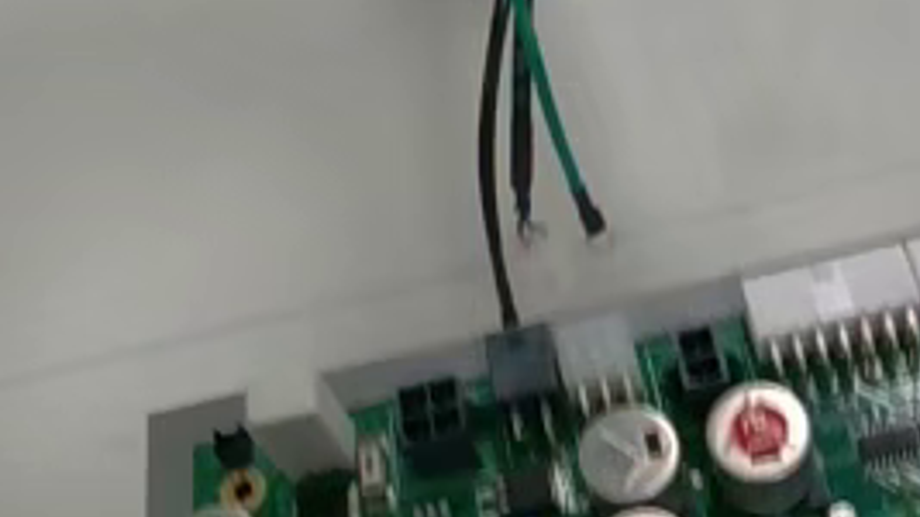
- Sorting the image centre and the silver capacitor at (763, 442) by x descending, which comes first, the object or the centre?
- The object.
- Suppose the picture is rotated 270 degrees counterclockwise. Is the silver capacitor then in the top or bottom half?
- Bottom.
